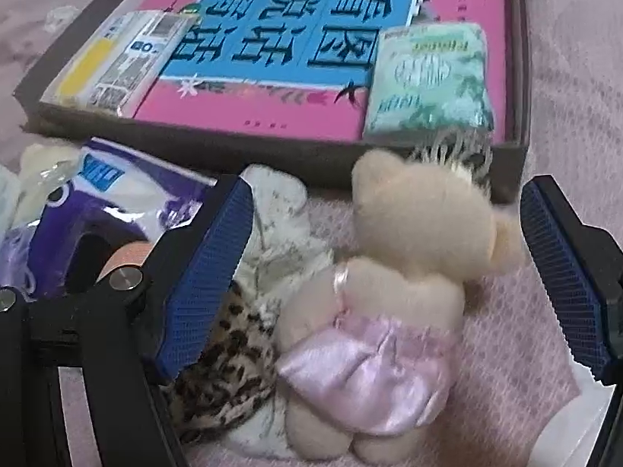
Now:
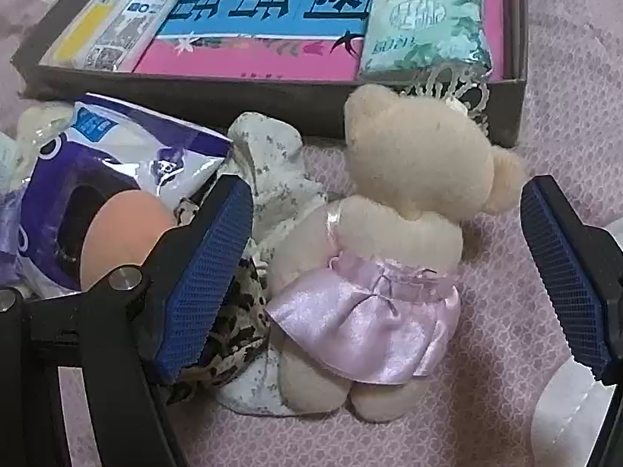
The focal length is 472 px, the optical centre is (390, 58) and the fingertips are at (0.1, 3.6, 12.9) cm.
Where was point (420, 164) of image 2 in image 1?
[425, 230]
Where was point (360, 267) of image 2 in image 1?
[367, 326]
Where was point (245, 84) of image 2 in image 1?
[250, 134]
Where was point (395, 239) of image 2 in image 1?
[400, 300]
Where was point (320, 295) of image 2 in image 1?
[328, 352]
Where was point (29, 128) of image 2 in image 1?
[33, 167]
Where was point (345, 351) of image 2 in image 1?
[351, 404]
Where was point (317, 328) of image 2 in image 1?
[324, 383]
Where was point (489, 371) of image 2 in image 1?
[487, 419]
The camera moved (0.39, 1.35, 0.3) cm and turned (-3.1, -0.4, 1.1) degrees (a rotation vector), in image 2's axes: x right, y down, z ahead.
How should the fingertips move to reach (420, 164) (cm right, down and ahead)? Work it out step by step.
Match in image 1: (425, 230)
Lens distortion: too large to triangulate
Depth by eye ≈ 13.3 cm
Right of the camera = (x - centre x) × depth / focal length = (420 - 390) × 13.3 / 472 = 0.8 cm
Down from the camera = (y - centre y) × depth / focal length = (164 - 58) × 13.3 / 472 = 3.0 cm
From the fingertips = (right, down, depth) - fingertips = (0.8, 3.0, 13.3) - (0.1, 3.6, 12.9) = (0.7, -0.6, 0.4) cm
Is that point where the fingertips would close? maybe
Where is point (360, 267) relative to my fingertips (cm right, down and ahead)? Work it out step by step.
Match in image 1: (367, 326)
Lens distortion: too large to triangulate
Depth by eye ≈ 12.2 cm
Right of the camera ≈ -0.8 cm
Down from the camera ≈ 5.8 cm
From the fingertips = (right, down, depth) - fingertips = (-0.8, 5.8, 12.2) - (0.1, 3.6, 12.9) = (-0.9, 2.2, -0.7) cm
Is that point where the fingertips would close? no
